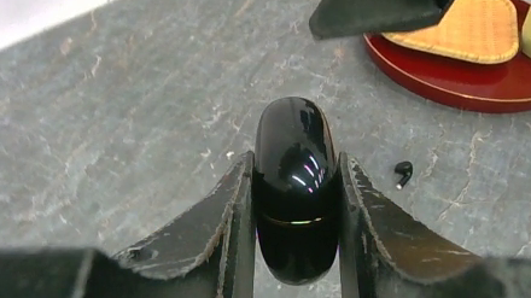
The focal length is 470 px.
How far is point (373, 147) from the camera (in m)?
0.511
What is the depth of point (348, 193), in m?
0.115
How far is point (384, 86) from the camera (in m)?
0.593
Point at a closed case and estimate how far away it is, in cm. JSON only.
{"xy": [296, 191], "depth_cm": 11.8}
